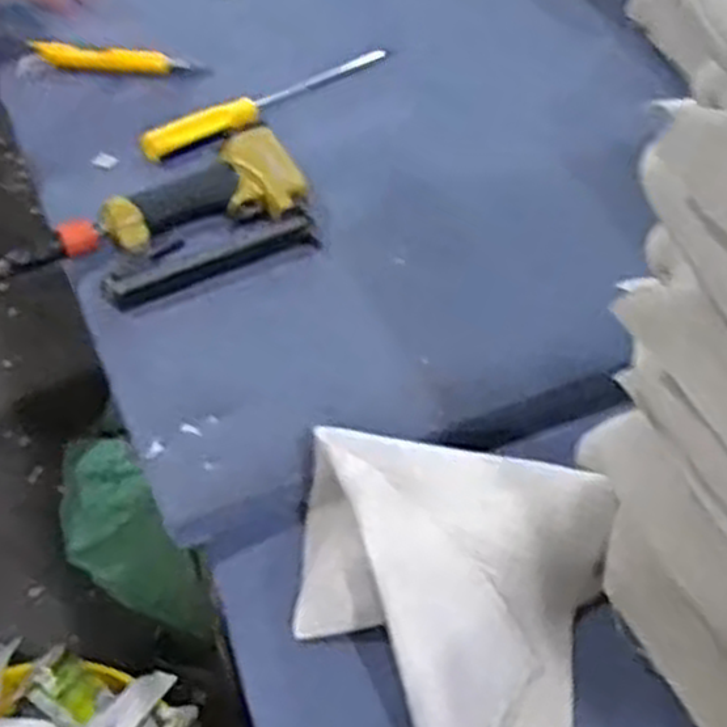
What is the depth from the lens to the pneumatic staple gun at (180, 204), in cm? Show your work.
Edge pixels: (97, 239), (299, 165)
True size parallel to the image plane ≈ 18.3 cm
Apparent size = √((299 − 97)² + (239 − 165)²) = 215 px
Focal length ≈ 1040 px
Distance = focal length × true size / apparent size = 1040 × 18.3 / 215 = 88.5 cm
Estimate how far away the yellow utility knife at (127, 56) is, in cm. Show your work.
Edge pixels: (31, 53), (205, 69)
True size parallel to the image plane ≈ 17.3 cm
Apparent size = √((205 − 31)² + (69 − 53)²) = 175 px
Distance = focal length × true size / apparent size = 1040 × 17.3 / 175 = 102.8 cm
